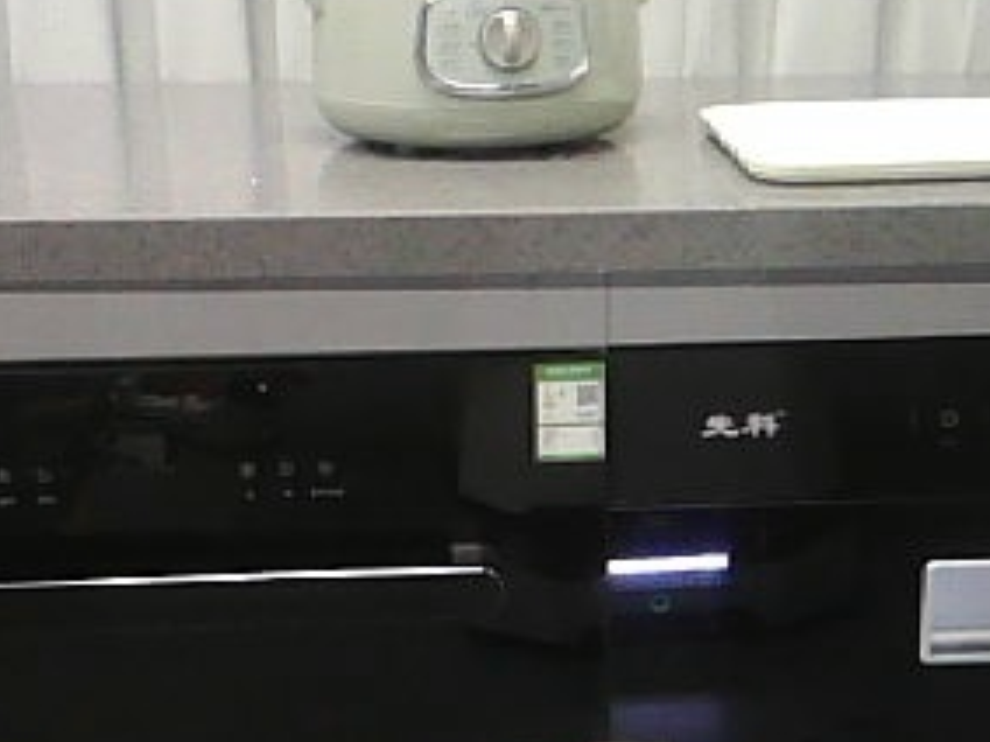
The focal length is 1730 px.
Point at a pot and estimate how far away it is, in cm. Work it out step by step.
Pixel: (446, 43)
Opposite edges: (316, 45), (638, 45)
Size in the image = 638 - 316 = 322 px
Real size ≈ 23.0 cm
Distance = focal length × real size / size in the image = 1730 × 23.0 / 322 = 123.6 cm
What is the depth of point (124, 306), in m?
1.059
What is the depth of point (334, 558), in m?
1.123
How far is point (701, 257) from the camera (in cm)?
106.5
